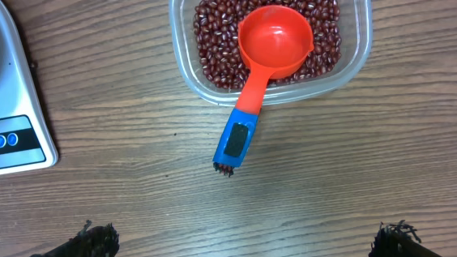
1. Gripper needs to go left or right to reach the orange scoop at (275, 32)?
right
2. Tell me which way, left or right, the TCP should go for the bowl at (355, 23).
right
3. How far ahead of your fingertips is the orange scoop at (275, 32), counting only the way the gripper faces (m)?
~0.197 meters
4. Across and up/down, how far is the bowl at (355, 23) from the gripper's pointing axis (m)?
right: 0.088 meters, then up: 0.072 meters
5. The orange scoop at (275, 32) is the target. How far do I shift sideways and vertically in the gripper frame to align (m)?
right: 0.025 meters, then up: 0.064 meters
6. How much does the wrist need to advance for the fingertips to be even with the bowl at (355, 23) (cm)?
~16.6 centimeters
